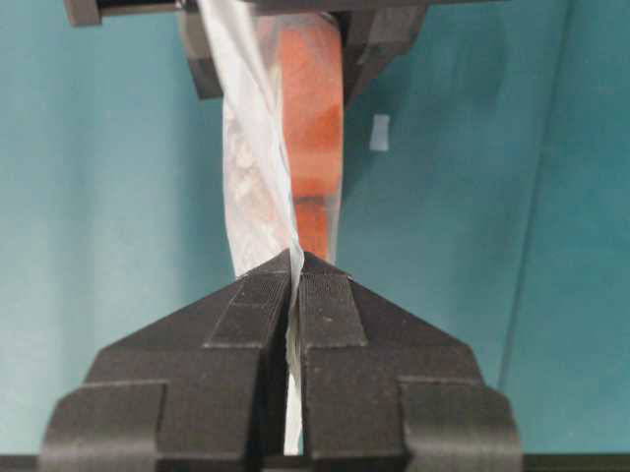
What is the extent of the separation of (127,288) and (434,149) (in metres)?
0.19

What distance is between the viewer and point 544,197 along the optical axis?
0.36 metres

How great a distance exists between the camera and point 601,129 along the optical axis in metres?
0.35

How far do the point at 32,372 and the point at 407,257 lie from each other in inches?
8.98

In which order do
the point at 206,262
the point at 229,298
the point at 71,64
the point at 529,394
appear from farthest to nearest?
the point at 529,394 → the point at 206,262 → the point at 71,64 → the point at 229,298

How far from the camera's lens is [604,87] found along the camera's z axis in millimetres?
339

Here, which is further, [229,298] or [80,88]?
[80,88]

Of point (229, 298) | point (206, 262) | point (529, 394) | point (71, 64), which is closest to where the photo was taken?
point (229, 298)

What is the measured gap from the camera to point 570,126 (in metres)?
0.35

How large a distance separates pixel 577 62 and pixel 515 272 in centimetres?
12.2

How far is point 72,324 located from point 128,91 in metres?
0.14

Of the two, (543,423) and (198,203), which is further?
(543,423)

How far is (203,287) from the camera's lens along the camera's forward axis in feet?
1.19

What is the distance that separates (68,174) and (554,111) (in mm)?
258

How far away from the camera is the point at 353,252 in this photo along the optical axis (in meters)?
0.36

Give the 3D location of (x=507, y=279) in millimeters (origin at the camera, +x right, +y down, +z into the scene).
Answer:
(116, 21, 379)

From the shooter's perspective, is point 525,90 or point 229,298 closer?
point 229,298

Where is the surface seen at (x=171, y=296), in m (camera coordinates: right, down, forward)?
(-0.079, 0.029, 0.363)

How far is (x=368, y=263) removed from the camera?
1.201 ft

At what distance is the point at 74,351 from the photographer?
0.37 metres

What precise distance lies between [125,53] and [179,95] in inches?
1.25

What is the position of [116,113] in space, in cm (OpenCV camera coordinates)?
(-9.7, -6.6, 32.0)

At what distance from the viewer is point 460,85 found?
0.33 meters
